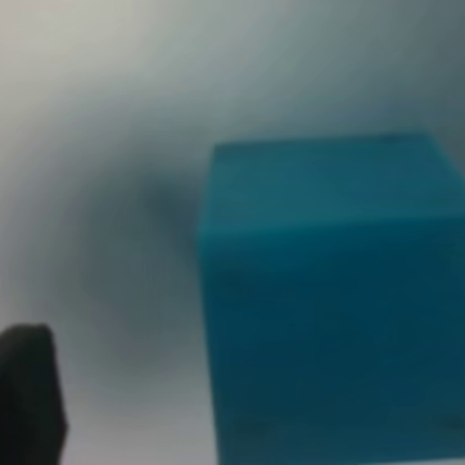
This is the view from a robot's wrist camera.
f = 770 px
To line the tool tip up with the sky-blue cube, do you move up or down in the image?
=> Up
